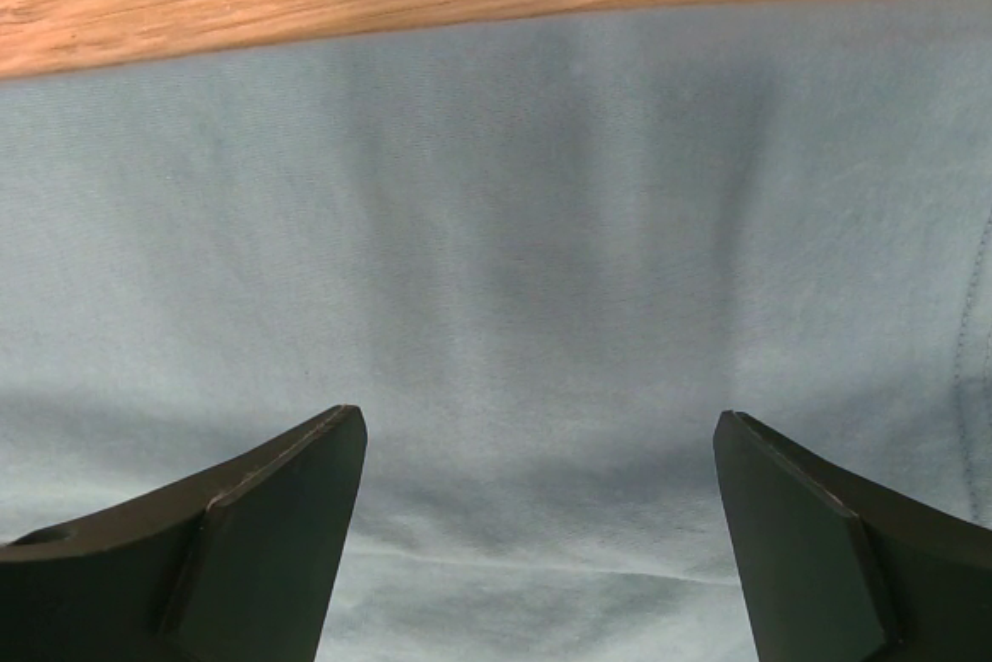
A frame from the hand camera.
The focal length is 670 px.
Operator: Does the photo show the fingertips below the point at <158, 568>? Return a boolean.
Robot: False
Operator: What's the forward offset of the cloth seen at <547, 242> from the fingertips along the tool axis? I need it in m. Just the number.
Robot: 0.048
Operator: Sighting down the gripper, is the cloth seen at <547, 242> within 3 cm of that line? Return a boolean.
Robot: True
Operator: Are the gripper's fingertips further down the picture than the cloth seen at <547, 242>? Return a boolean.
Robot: True
